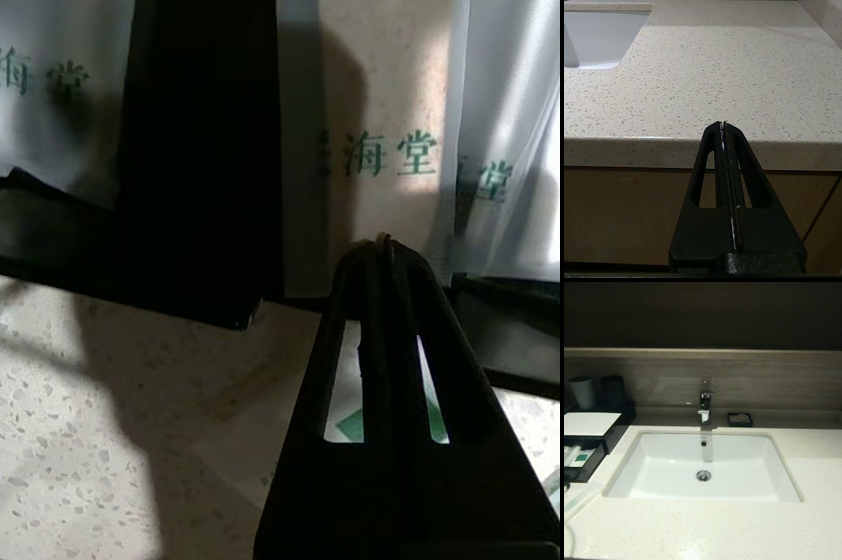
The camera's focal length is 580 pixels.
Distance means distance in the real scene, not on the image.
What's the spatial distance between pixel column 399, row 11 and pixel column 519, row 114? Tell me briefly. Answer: That's roughly 3.3 centimetres.
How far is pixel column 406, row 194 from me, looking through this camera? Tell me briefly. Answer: 12.5 centimetres, roughly.
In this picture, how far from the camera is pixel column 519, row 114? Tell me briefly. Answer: Estimated at 12.0 centimetres.
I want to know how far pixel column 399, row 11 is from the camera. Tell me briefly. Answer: Depth: 11.5 centimetres.
